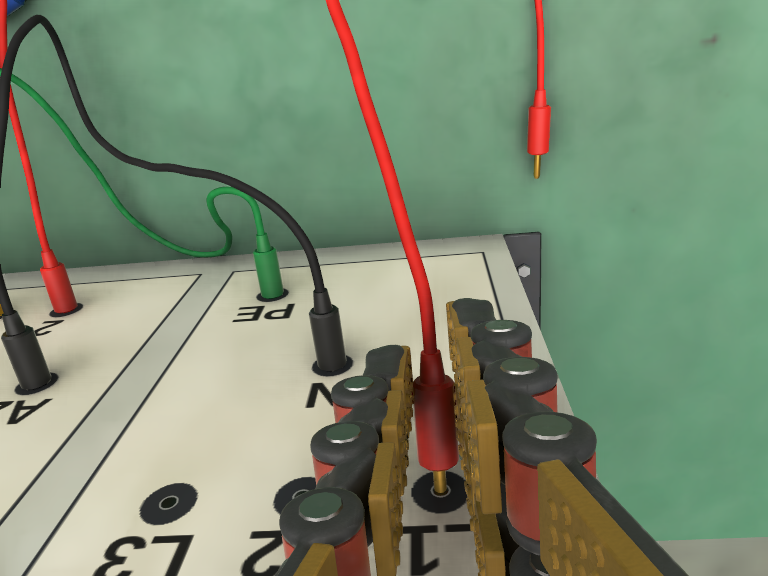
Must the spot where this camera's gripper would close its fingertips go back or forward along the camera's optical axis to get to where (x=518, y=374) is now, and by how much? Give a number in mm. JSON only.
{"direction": "back", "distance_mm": 46}

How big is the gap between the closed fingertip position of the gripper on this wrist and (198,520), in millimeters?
88

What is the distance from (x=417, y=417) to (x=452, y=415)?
1.1cm

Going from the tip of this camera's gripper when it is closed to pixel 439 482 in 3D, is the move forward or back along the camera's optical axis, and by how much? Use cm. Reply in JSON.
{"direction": "forward", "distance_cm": 2.2}

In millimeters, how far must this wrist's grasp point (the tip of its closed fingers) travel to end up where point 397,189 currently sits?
60

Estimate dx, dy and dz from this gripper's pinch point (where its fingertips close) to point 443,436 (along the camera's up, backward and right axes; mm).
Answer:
(-14, -14, 4)

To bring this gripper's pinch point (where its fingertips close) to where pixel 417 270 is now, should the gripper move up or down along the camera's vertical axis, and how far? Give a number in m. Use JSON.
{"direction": "up", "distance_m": 0.035}

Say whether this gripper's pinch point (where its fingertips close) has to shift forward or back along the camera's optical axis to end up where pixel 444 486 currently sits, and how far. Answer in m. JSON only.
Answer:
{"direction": "forward", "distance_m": 0.023}

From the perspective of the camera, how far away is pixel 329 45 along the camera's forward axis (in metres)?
0.350

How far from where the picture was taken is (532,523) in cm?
9.6

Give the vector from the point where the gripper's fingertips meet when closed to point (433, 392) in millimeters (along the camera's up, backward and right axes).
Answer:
(0, -10, 1)

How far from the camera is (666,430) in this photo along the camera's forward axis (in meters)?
0.455

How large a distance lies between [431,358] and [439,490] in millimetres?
45

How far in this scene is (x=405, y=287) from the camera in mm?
333

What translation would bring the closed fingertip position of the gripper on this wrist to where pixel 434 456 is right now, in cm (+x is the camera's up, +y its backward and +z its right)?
(-2.1, -1.6, 0.2)

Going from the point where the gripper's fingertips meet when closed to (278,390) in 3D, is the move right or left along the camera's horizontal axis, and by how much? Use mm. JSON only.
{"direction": "left", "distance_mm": 58}

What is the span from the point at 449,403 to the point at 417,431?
14mm

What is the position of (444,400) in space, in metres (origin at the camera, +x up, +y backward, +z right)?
(-0.034, -0.177, 0.018)

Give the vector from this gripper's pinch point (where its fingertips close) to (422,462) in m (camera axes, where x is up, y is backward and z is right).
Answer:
(-0.024, -0.019, -0.002)

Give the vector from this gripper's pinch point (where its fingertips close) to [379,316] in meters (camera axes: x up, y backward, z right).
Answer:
(0.016, -0.138, -0.016)
